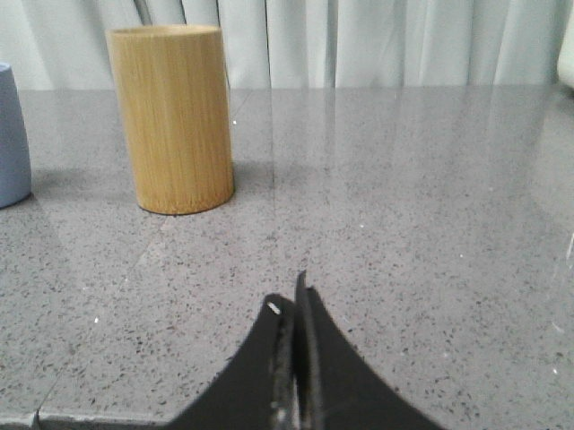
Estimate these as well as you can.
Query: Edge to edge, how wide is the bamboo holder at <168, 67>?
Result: 7.6 cm
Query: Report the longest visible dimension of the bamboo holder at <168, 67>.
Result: 15.0 cm
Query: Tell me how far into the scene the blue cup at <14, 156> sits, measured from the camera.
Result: 35.7 cm
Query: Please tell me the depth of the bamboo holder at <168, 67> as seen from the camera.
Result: 29.5 cm
